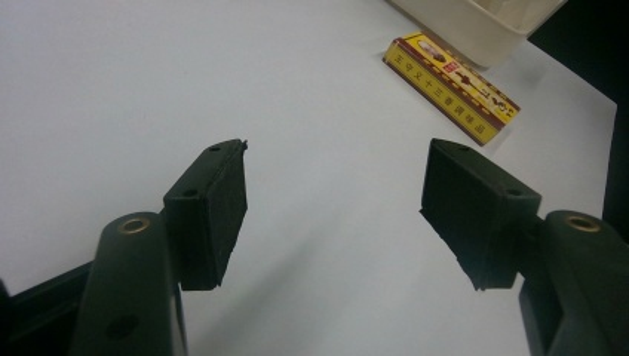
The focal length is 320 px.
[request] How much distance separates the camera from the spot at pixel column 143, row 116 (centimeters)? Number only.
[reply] 17.2
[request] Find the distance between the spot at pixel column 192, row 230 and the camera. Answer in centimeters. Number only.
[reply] 7.2
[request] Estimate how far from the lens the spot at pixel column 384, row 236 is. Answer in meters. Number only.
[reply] 0.183
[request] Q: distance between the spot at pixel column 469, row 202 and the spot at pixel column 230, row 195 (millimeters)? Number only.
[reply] 60
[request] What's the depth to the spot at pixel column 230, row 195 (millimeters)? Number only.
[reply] 87
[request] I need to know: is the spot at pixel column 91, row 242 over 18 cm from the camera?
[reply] no
